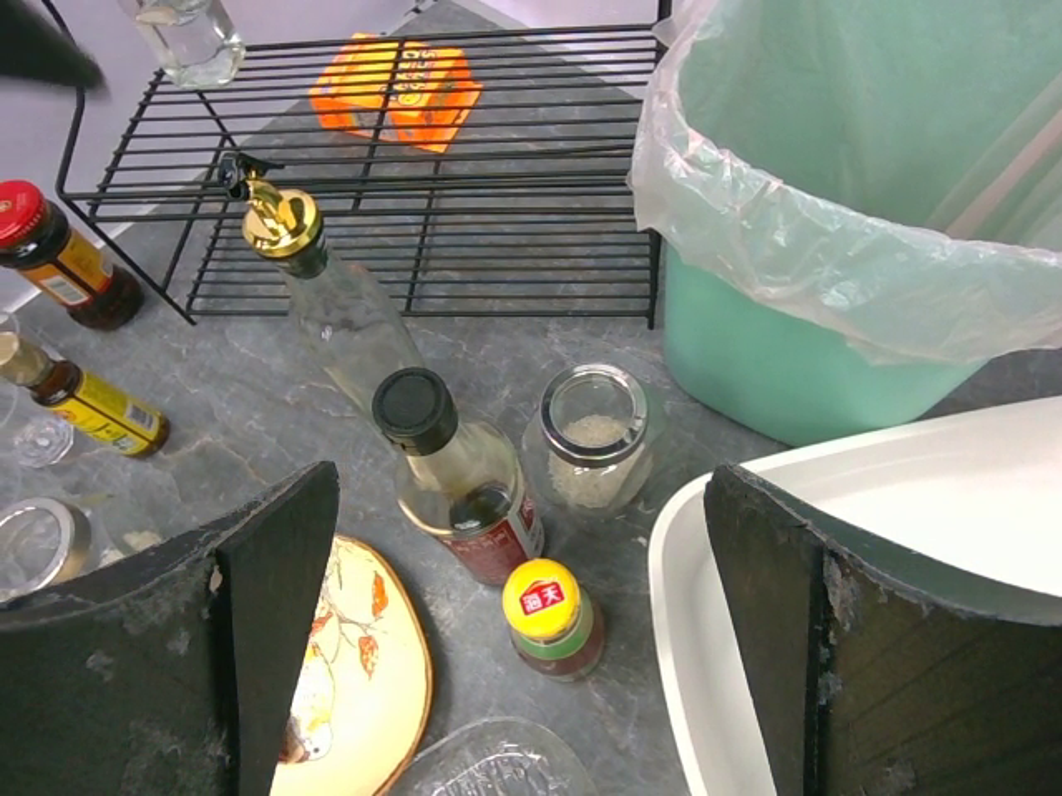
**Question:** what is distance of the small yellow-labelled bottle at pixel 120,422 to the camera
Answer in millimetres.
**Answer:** I'd say 506 mm.

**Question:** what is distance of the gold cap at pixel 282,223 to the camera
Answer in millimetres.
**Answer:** I'd say 287 mm.

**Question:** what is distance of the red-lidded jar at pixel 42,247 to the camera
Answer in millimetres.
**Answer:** I'd say 519 mm.

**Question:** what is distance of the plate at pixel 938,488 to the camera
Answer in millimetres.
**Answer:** I'd say 454 mm.

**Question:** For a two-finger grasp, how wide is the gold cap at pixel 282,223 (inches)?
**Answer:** About 1.3 in.

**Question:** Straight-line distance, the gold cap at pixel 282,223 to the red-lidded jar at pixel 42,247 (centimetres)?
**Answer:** Best guess: 37.0 cm.

